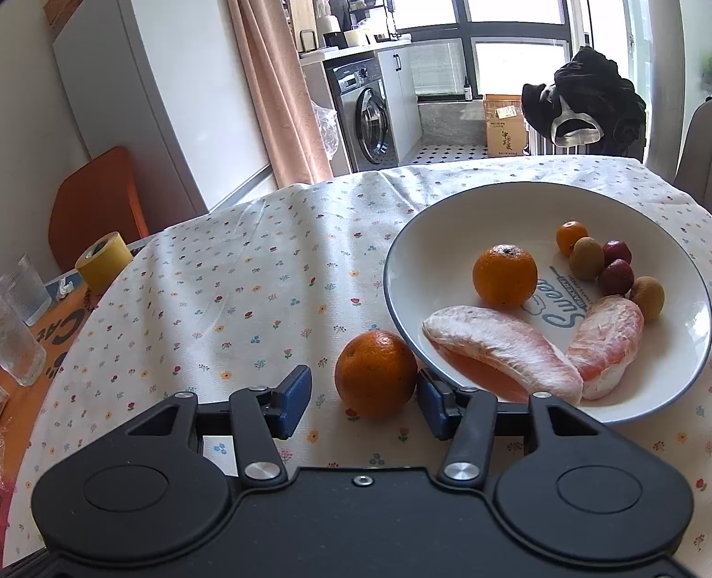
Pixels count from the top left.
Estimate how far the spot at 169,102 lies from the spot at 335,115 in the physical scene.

Somewhere around 0.81 meters.

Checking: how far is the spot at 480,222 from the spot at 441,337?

Best guess: 0.12 meters.

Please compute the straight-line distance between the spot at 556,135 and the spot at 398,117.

Looks like 1.39 meters.

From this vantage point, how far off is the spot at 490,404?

That's 0.08 meters.

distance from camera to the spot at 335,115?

I'd say 1.34 meters.

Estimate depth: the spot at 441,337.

The spot at 441,337 sits about 0.15 meters away.

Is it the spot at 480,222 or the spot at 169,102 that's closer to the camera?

the spot at 480,222

